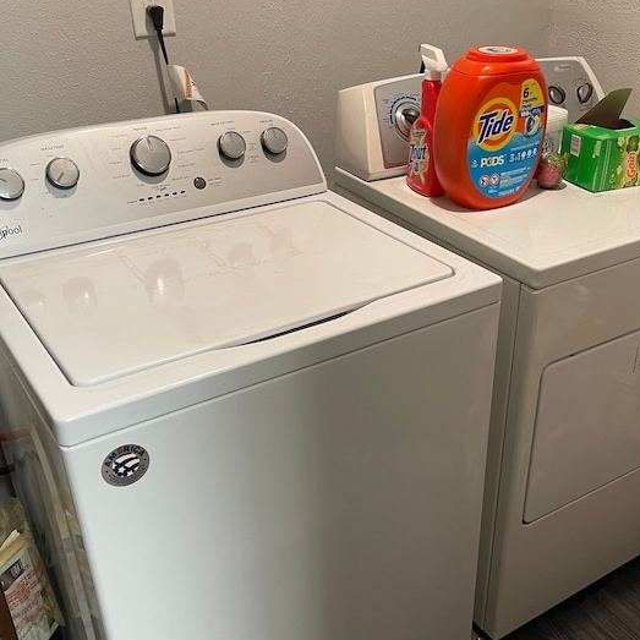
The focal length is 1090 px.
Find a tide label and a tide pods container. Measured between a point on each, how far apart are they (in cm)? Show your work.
Tide label: at (507, 138), depth ~ 166.9 cm
Tide pods container: at (490, 126), depth ~ 164.0 cm
Offset across the image ~ 3.2 cm
Depth offset = 166.9 - 164.0 = 2.9 cm
Total distance = sqrt(offset across the image**2 + depth offset**2) = sqrt(3.2**2 + 2.9**2) = 4.3 cm
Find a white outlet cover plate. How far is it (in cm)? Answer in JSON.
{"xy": [141, 3], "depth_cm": 171.6}
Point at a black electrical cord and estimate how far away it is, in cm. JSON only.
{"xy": [158, 28], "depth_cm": 173.8}
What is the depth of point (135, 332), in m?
1.337
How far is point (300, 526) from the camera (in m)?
1.430
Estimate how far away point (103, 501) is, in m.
1.255
